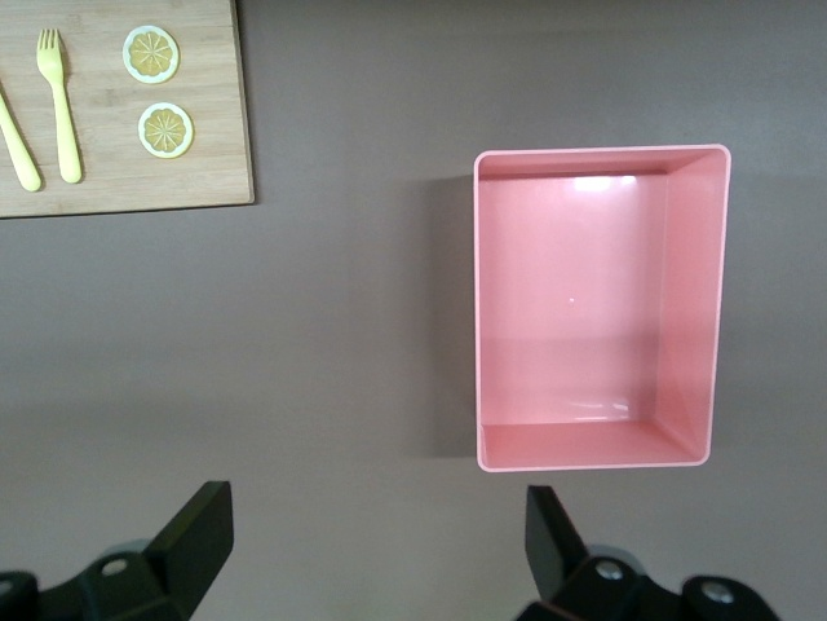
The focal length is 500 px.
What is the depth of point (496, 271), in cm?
59.1
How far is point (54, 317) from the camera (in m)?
0.600
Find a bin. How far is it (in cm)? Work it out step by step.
Location: (684, 298)
Edge pixels: (600, 149), (605, 467)
Size in the image = √((605 − 600)² + (467 − 149)²) = 318 px
Physical size ≈ 32.5 cm
Distance = focal length × physical size / size in the image = 500 × 32.5 / 318 = 51.1 cm
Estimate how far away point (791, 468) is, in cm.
62.6
